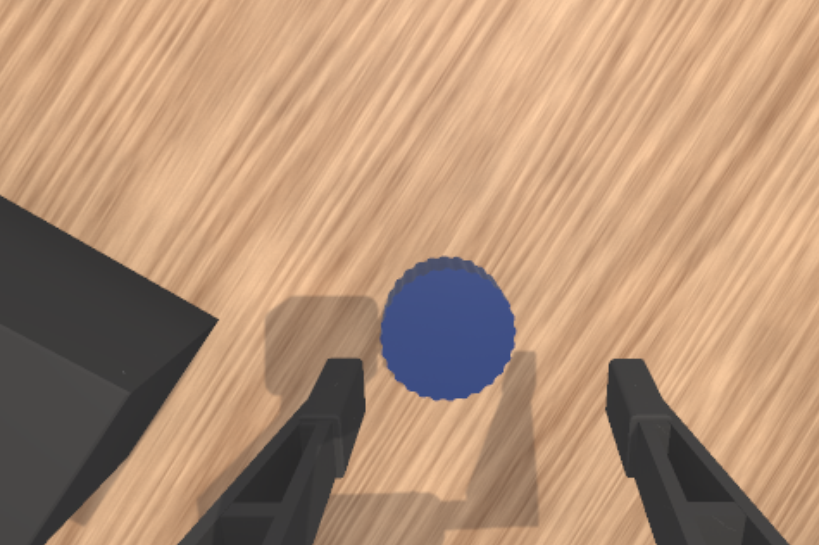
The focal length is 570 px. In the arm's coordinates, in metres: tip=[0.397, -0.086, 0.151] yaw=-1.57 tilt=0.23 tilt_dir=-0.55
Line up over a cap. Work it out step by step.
Cap: pixel (447, 328)
Spot straight below the gripper: (463, 310)
Error right in the image: about -0.006 m
Error up in the image: about -0.008 m
Image right, in the arm's axes = (cos(yaw), sin(yaw)) = (cos(-1.57), sin(-1.57)) = (0.001, -1.000)
Image up, in the arm's axes = (-sin(yaw), cos(yaw)) = (1.000, 0.001)
Move = error right * image right + error up * image up = -0.006 * (0.001, -1.000) + (-0.008) * (1.000, 0.001) = (-0.008, 0.006) m
New position = tip + move = (0.397, -0.086) + (-0.008, 0.006) = (0.389, -0.080) m
Length of the move = sqrt((-0.008)^2 + 0.006^2) = 0.010 m
Already lined up (within 0.02 m)? 0.010 < 0.02, so yes
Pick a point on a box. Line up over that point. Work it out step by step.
Box: pixel (42, 376)
Spot straight below the gripper: (463, 310)
Error right in the image: about -0.131 m
Error up in the image: about -0.002 m
Image right, in the arm's axes = (cos(yaw), sin(yaw)) = (cos(-1.57), sin(-1.57)) = (0.001, -1.000)
Image up, in the arm's axes = (-sin(yaw), cos(yaw)) = (1.000, 0.001)
Move = error right * image right + error up * image up = -0.131 * (0.001, -1.000) + (-0.002) * (1.000, 0.001) = (-0.002, 0.131) m
New position = tip + move = (0.397, -0.086) + (-0.002, 0.131) = (0.395, 0.045) m
Length of the move = sqrt((-0.002)^2 + 0.131^2) = 0.131 m
Already lined up (within 0.02 m)? 0.131 >= 0.02, so no
